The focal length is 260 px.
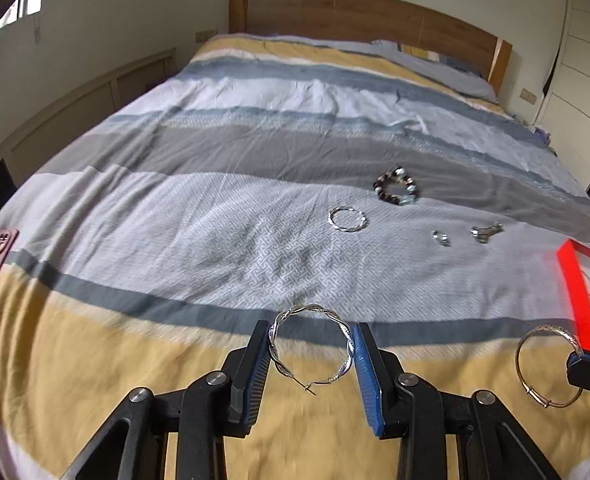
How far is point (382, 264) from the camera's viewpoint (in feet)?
0.80

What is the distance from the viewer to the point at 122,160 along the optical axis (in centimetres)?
35.1

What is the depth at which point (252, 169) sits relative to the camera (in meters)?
0.34

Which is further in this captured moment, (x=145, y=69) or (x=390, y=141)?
(x=145, y=69)

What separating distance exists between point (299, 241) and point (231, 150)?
0.20 metres

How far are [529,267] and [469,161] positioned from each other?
279mm

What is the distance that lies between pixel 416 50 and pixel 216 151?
1.56m

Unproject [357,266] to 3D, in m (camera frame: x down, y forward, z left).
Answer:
(0.024, 0.240, -0.058)

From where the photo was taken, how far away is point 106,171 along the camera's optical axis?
12.77 inches

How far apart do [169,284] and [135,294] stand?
0.04 meters

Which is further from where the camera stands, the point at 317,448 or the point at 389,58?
the point at 389,58

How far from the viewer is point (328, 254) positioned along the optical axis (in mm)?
247

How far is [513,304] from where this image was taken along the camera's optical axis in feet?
0.69

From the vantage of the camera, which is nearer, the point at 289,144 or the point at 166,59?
the point at 289,144

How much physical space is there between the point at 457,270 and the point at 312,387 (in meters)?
0.19

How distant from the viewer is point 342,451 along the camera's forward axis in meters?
0.13

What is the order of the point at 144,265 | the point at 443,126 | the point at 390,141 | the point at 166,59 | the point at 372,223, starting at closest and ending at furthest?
the point at 144,265, the point at 372,223, the point at 390,141, the point at 443,126, the point at 166,59

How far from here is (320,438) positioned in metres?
0.14

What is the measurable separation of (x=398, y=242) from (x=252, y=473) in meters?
0.25

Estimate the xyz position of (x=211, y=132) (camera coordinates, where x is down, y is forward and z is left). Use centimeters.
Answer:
(-19.0, 42.2, 14.8)

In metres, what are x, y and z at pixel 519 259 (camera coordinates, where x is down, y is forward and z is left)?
(0.019, 0.261, -0.302)

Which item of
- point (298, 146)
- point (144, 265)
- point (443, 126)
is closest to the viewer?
point (144, 265)

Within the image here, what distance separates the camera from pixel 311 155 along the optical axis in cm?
37.4
